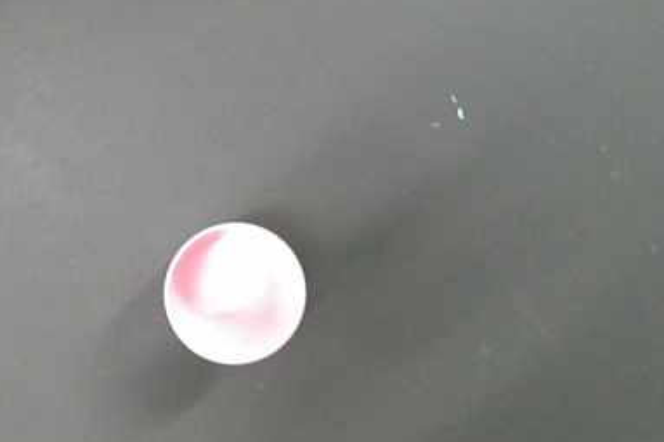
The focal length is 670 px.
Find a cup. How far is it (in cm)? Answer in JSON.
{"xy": [234, 295], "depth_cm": 41.4}
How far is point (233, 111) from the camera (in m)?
0.42
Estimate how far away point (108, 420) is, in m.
0.44
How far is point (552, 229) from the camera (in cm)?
47.1
